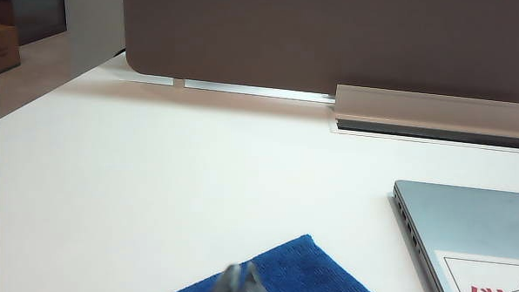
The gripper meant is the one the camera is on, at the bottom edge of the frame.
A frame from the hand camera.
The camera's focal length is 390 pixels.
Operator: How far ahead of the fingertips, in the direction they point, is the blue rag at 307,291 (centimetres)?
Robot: Around 14.7 cm
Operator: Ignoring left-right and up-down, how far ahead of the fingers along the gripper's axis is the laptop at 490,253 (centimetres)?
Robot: Around 20.8 cm
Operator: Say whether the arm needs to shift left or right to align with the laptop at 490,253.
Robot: Right
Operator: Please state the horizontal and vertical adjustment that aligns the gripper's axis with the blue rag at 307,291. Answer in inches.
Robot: Right by 1.2 in, then down by 7.6 in
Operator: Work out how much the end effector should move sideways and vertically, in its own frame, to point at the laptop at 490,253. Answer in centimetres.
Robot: Right by 20.8 cm, then down by 21.3 cm
